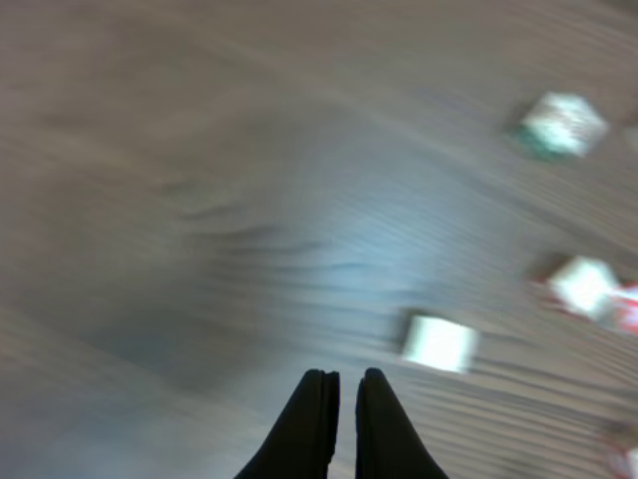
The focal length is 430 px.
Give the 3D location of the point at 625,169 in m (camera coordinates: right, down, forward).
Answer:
(0.231, -0.053, 0.314)

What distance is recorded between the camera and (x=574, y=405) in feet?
1.008

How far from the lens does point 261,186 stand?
0.287 m

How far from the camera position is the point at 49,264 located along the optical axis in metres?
0.273

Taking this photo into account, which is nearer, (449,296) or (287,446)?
(287,446)

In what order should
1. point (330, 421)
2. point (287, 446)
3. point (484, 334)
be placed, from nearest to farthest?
1. point (287, 446)
2. point (330, 421)
3. point (484, 334)

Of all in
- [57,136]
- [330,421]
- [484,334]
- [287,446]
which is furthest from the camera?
[484,334]

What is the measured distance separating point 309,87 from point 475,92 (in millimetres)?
119

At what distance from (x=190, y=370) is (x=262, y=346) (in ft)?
0.157

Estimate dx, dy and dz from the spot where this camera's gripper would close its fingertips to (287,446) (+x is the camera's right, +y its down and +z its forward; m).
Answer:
(-0.007, -0.003, -0.030)

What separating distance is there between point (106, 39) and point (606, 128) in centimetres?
35.5

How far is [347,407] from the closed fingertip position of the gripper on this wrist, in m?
0.020

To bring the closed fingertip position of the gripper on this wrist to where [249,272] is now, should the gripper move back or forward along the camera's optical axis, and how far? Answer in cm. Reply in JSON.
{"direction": "forward", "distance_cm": 19.0}

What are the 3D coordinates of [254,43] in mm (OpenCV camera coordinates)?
(-43, -130, 288)

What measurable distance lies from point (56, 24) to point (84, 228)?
5.10 inches

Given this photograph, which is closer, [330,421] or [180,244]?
[330,421]

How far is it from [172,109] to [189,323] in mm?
139

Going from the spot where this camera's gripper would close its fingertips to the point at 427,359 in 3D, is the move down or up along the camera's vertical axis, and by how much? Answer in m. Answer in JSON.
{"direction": "down", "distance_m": 0.041}

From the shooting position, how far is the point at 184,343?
28.0 cm

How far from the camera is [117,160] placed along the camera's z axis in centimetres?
27.8

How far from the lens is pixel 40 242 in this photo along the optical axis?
0.272m

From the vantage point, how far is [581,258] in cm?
30.9

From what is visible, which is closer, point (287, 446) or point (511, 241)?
point (287, 446)

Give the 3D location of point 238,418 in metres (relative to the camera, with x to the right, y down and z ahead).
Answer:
(-0.052, 0.117, 0.283)

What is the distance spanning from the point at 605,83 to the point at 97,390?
41.5 cm

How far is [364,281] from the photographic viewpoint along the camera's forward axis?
293 millimetres

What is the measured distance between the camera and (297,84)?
11.42 inches
